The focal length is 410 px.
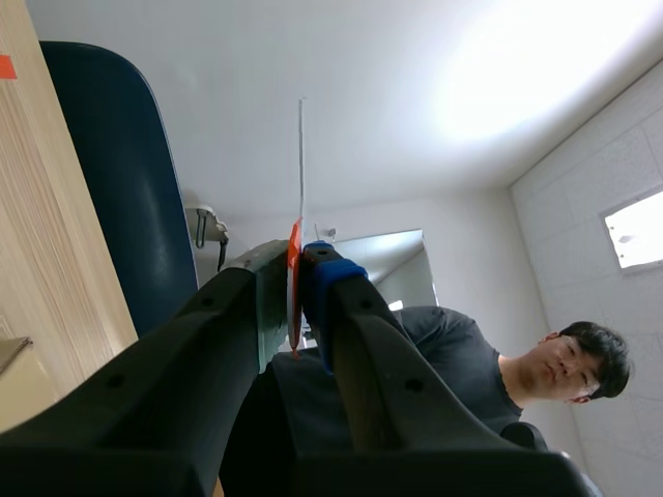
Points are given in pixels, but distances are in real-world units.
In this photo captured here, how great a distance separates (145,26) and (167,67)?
0.167m

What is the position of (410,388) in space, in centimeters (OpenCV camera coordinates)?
(1.2, 2.4, 6.7)

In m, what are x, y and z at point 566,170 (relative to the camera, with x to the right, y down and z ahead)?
(1.295, -0.431, 2.290)

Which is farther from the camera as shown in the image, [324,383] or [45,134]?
[324,383]

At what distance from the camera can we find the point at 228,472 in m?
1.164

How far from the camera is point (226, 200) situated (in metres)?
2.332

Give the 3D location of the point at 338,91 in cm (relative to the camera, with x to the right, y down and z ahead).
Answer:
(-0.2, -59.6, 156.2)

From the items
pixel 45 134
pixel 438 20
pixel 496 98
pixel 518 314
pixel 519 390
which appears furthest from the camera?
pixel 518 314

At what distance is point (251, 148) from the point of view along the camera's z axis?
1.850 m

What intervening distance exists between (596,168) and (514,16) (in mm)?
1141

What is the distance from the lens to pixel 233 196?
2.300 meters

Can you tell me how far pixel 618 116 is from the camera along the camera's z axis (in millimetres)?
1910

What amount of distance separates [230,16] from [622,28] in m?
1.372

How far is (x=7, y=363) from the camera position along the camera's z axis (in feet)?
0.557

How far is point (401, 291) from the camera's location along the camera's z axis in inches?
125.69

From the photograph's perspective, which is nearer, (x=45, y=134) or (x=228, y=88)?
(x=45, y=134)

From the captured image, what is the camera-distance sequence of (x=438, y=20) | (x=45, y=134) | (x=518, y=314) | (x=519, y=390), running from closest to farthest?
(x=45, y=134) → (x=519, y=390) → (x=438, y=20) → (x=518, y=314)

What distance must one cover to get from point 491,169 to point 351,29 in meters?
1.554

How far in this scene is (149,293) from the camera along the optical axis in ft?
1.900

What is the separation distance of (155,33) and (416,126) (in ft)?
3.813

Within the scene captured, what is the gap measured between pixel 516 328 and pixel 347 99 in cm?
192.0

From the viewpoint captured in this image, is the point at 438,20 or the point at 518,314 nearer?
the point at 438,20

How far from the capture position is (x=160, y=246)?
0.584 metres
